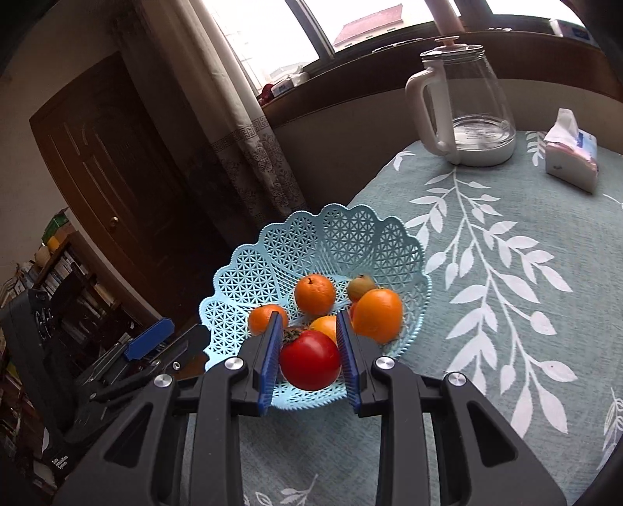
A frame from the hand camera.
Estimate depth: point (316, 316).
A. 233 mm
B. 37 mm
C. 68 mm
D. 126 mm
Answer:
A
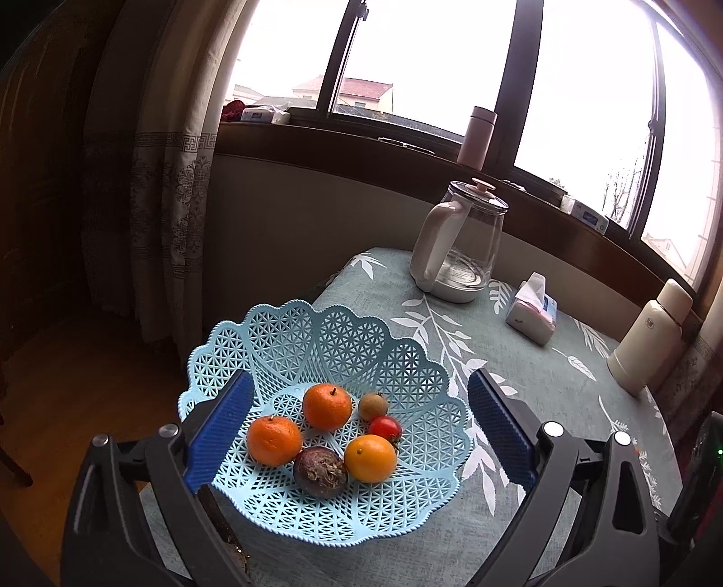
Estimate depth: point (283, 445).
A. 1681 mm
B. 351 mm
C. 161 mm
D. 768 mm
Answer:
C
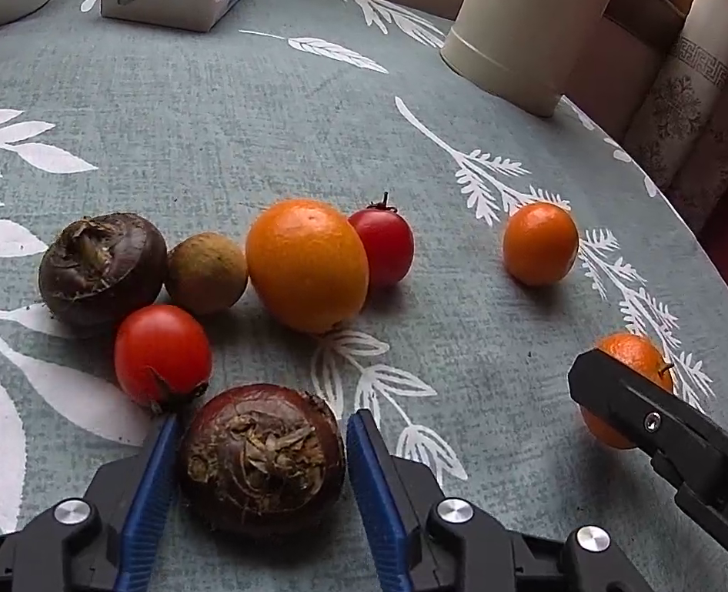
Estimate depth: point (571, 507).
A. 147 mm
B. 35 mm
C. 72 mm
Answer:
A
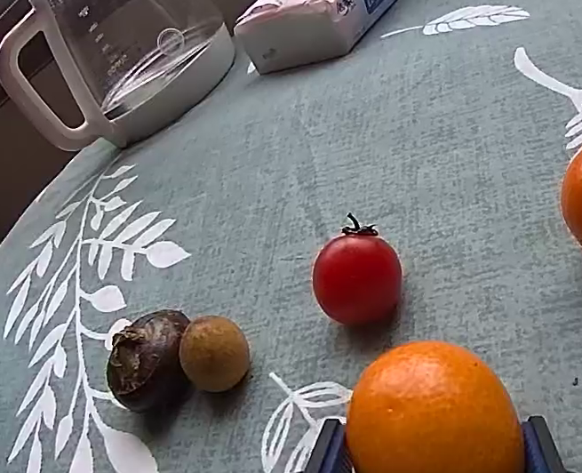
Estimate depth: point (418, 468).
A. 55 mm
B. 285 mm
C. 164 mm
D. 95 mm
Answer:
D
